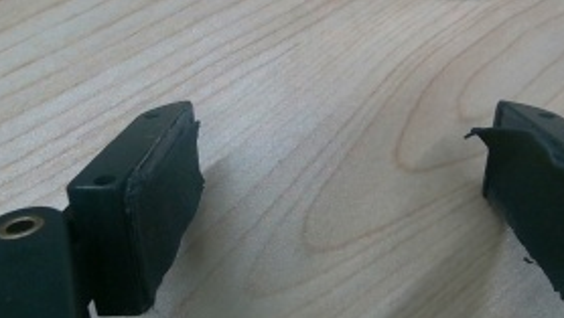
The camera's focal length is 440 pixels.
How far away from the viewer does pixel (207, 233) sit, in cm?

About 10.4 cm.

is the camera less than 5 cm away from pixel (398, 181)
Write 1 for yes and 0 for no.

0

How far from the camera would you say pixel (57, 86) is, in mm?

About 122 mm.

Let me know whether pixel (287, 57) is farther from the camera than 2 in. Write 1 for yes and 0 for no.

1

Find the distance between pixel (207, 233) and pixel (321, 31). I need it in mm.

About 65 mm.

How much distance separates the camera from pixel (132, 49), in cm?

About 12.6 cm.

